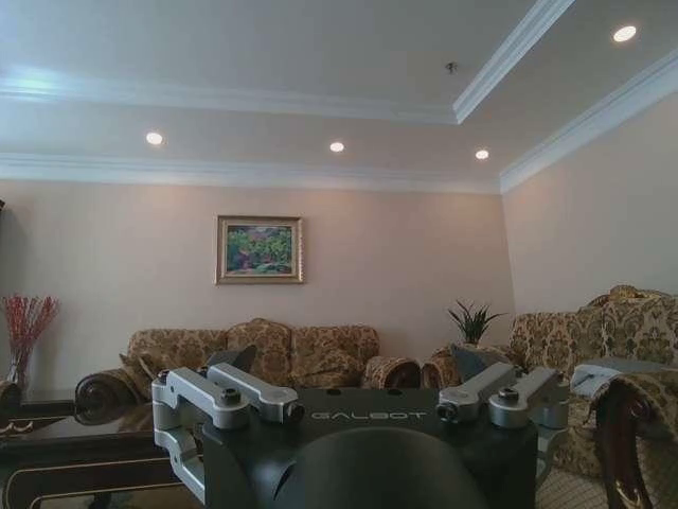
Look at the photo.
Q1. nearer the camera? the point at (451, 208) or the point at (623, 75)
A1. the point at (623, 75)

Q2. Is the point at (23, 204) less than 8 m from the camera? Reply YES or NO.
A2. YES

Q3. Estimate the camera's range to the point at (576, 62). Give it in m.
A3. about 2.60 m

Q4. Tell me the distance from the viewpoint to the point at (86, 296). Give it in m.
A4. about 3.45 m

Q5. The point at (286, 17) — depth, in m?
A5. about 2.31 m

